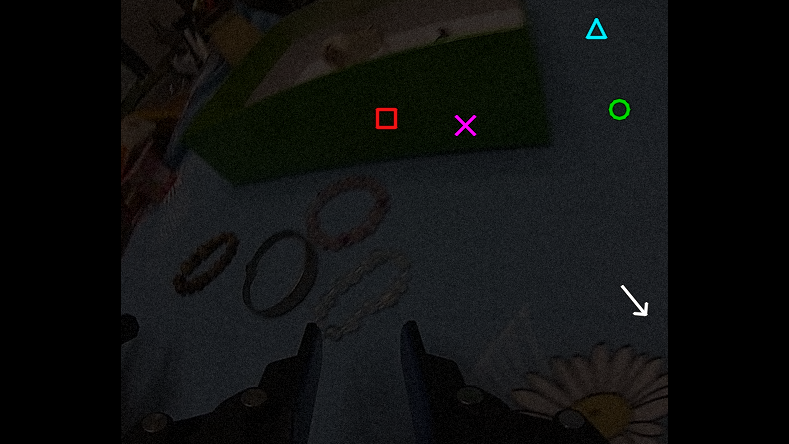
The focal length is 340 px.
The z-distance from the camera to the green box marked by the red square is 7in.
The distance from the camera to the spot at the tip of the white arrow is 4in.
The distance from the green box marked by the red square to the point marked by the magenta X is 2in.
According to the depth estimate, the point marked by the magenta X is 7in from the camera.
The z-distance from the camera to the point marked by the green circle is 7in.
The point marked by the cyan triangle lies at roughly 9in from the camera.
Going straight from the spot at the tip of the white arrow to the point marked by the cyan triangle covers 9in.
